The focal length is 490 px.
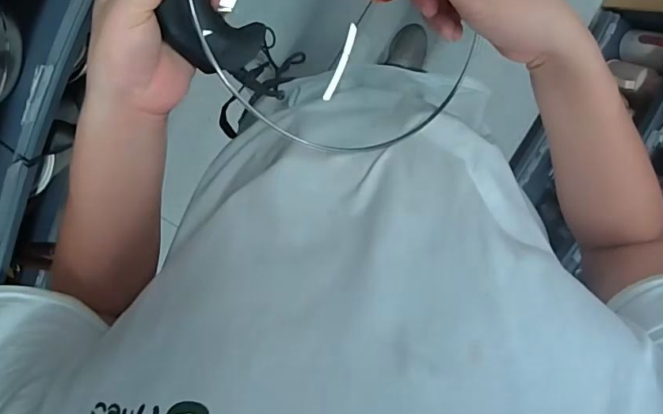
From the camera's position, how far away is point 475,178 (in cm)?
37.7

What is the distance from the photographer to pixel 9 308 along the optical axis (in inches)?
10.89

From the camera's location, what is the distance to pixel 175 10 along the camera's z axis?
0.276 m

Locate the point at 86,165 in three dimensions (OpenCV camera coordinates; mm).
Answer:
(-169, -23, 307)

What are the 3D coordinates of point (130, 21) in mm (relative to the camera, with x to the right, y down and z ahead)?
(-118, -104, 250)

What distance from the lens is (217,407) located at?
21.3 cm

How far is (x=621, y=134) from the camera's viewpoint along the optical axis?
0.309 metres

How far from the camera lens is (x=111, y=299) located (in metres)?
0.361

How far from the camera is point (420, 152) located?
14.60 inches

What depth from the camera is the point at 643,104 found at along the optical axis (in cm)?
108.3

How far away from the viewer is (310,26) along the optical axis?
1.445 metres
